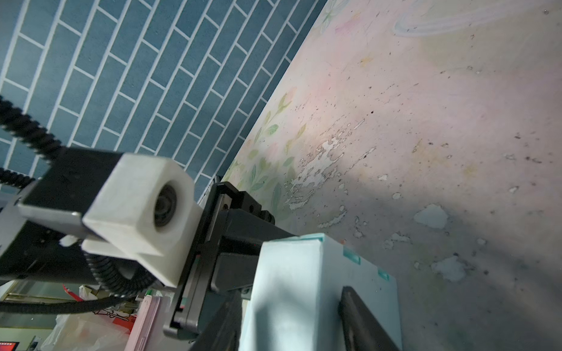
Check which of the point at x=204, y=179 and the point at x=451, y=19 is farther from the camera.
The point at x=204, y=179.
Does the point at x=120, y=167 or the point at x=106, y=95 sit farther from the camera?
The point at x=106, y=95.
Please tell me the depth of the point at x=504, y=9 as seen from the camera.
Approximately 6.8 in.
